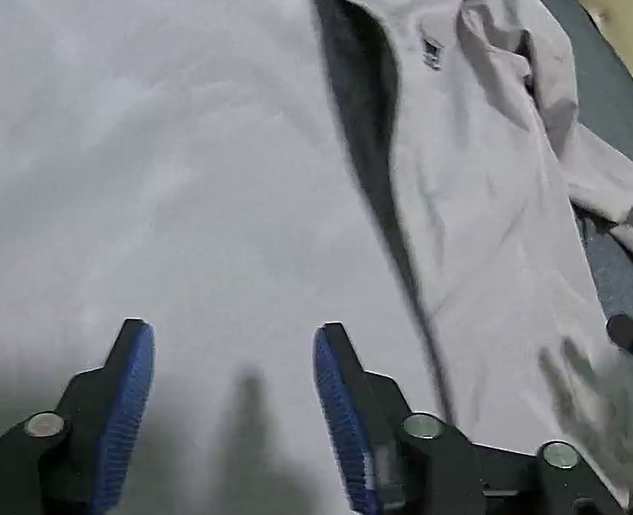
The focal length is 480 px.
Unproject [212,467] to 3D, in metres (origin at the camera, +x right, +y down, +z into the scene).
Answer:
(-0.030, 0.067, 0.140)

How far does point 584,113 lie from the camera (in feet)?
2.000

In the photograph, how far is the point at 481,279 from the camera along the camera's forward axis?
26.5 centimetres

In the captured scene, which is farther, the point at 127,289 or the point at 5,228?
the point at 127,289

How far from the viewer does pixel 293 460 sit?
0.518 ft

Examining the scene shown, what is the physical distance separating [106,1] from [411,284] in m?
0.197

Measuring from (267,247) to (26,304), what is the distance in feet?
0.309

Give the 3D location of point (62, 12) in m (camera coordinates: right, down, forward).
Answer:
(-0.101, -0.100, 0.157)

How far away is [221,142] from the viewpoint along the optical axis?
0.612 ft

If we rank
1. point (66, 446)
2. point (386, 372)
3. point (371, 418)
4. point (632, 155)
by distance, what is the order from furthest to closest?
point (632, 155)
point (386, 372)
point (371, 418)
point (66, 446)

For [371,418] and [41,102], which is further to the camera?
[41,102]

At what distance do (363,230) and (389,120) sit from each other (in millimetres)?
83

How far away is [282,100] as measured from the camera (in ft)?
0.747

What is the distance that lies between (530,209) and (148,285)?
0.281 metres

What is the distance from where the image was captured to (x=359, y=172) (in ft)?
0.795

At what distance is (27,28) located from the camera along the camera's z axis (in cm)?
13.9

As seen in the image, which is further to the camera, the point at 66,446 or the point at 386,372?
the point at 386,372

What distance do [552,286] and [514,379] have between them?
96mm

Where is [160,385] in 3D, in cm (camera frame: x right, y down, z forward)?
(-4.7, 4.1, 14.0)

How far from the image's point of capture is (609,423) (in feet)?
0.972

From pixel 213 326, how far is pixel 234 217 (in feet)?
0.146

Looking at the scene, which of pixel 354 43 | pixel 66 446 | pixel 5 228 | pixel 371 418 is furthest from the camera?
pixel 354 43

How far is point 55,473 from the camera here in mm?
61
